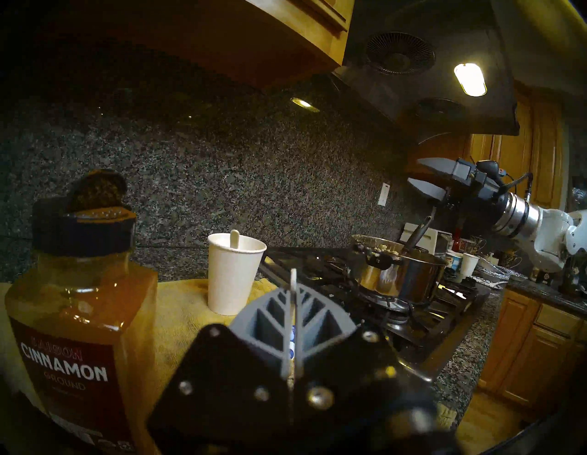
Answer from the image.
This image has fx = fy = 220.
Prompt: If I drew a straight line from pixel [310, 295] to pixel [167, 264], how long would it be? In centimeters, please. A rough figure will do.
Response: 44 centimeters

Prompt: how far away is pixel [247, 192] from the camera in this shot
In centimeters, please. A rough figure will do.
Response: 64 centimeters

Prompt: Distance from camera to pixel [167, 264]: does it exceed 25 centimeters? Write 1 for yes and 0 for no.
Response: 1

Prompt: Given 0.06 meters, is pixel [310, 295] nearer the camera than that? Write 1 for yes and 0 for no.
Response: 0

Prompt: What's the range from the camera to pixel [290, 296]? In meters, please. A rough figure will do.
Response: 0.11 meters

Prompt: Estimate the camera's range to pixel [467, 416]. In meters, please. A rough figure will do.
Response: 0.99 meters

